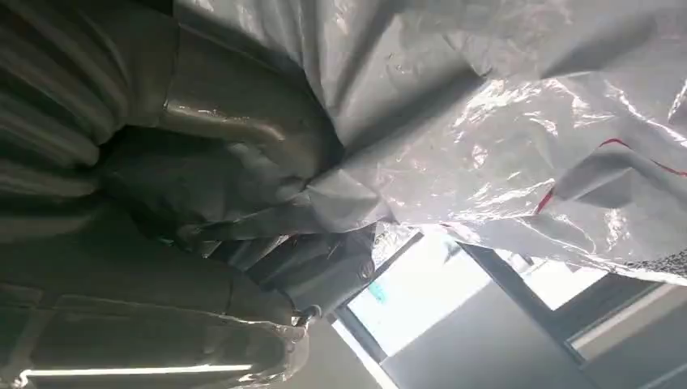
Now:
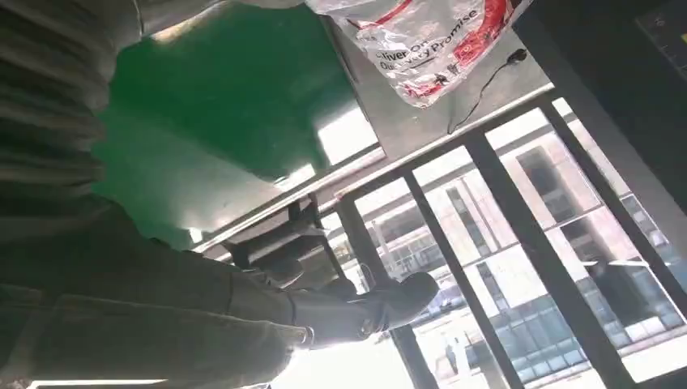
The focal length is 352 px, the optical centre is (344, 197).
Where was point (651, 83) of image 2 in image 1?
out of view
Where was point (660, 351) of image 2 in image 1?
out of view
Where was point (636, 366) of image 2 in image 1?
out of view
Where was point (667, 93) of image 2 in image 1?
out of view
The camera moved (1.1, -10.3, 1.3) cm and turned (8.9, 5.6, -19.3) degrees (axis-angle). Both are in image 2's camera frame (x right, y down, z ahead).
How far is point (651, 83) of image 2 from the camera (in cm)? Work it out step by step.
In image 1: out of view, so can't triangulate
Depth ≈ 25.5 cm
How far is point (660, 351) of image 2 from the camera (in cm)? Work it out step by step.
In image 1: out of view, so can't triangulate
Depth ≈ 238.9 cm
